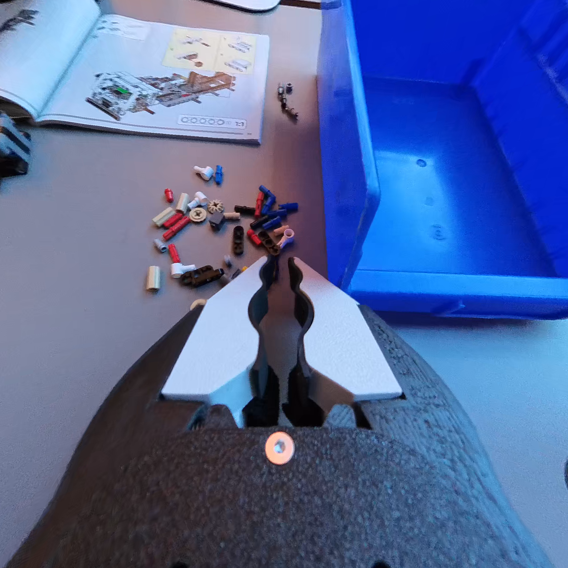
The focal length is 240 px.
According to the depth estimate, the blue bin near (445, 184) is 8.5 inches from the camera.
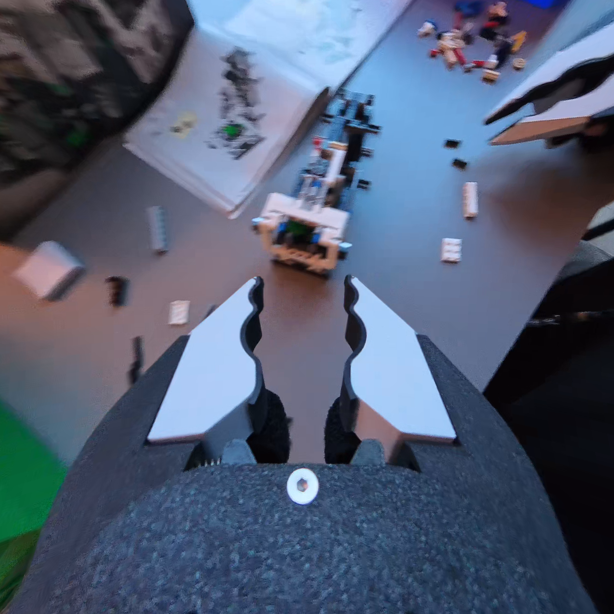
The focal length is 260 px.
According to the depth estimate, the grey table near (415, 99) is 12.0 inches from the camera.
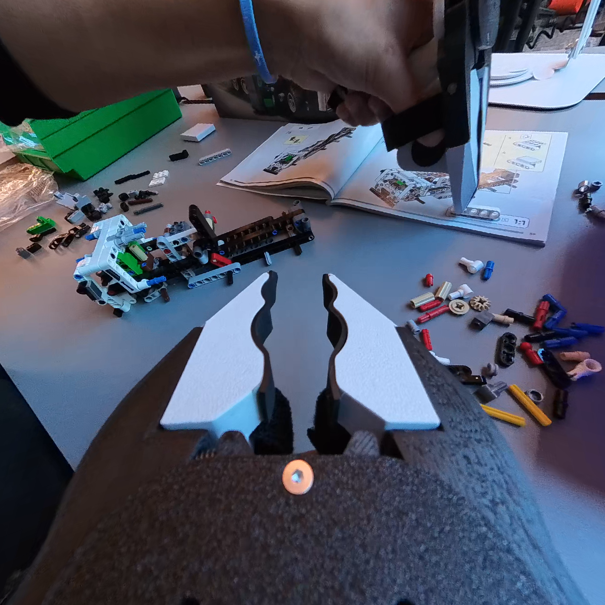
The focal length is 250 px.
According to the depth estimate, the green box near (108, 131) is 18.7 inches from the camera.
